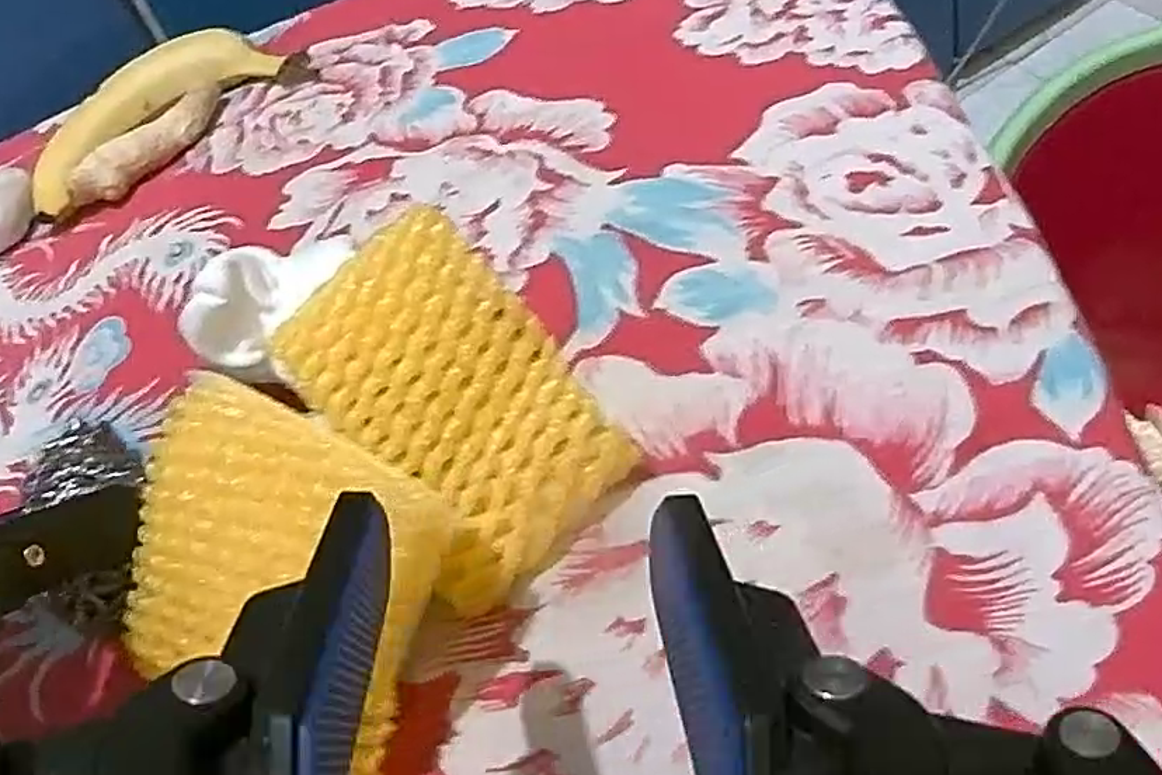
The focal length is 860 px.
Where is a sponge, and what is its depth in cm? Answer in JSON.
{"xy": [409, 351], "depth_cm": 19.9}
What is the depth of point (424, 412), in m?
0.197
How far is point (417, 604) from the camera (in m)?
0.166
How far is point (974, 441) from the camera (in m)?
0.176
